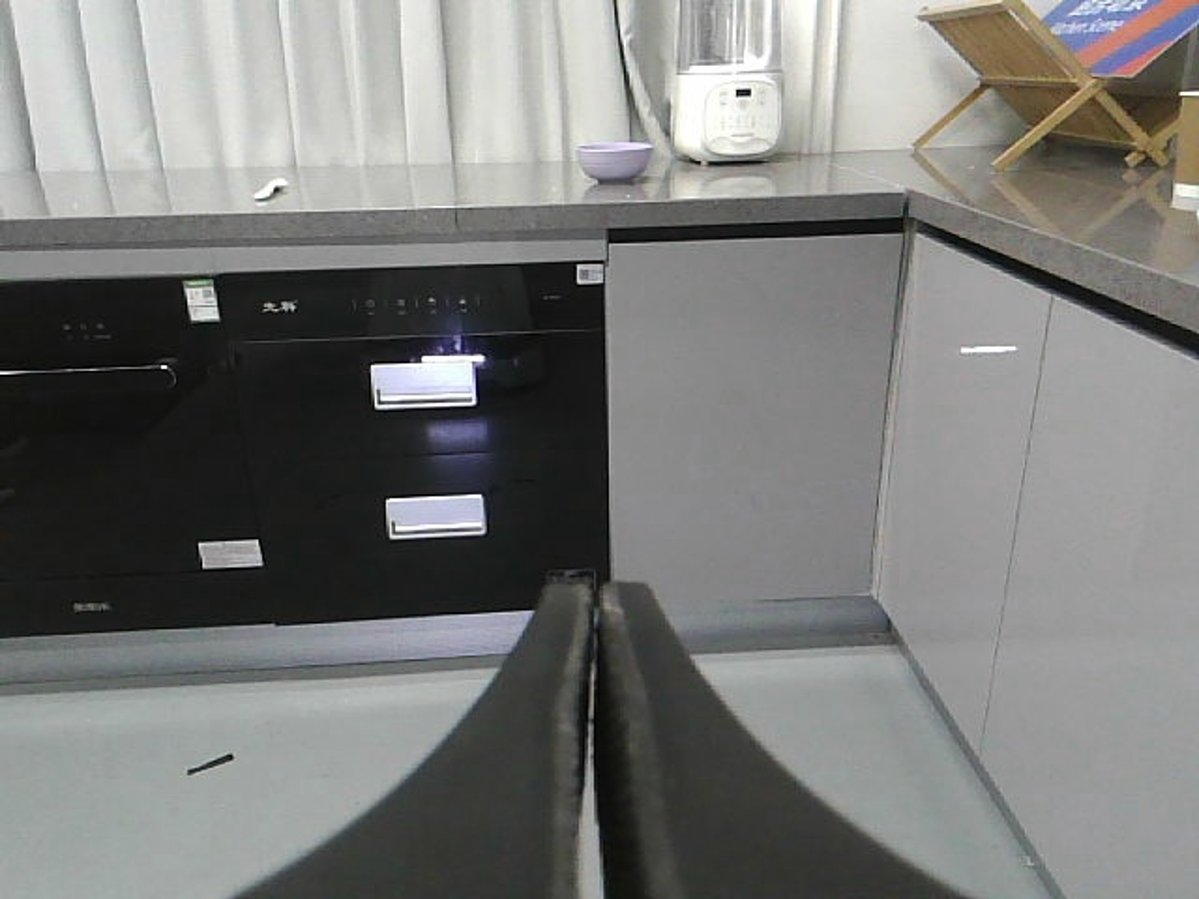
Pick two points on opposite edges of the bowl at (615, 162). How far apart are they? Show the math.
Real size ≈ 11.2 cm
Endpoints: (579, 162), (647, 162)
Size in pixels = 647 - 579 = 68 px
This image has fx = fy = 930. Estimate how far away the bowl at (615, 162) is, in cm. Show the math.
Distance = focal length · real size / size in pixels = 930 · 11.2 / 68 = 153.2 cm
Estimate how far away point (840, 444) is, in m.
1.563
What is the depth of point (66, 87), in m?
1.872
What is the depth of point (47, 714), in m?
1.588
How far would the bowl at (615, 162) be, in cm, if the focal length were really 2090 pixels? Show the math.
Distance = focal length · real size / size in pixels = 2090 · 11.2 / 68 = 344.2 cm
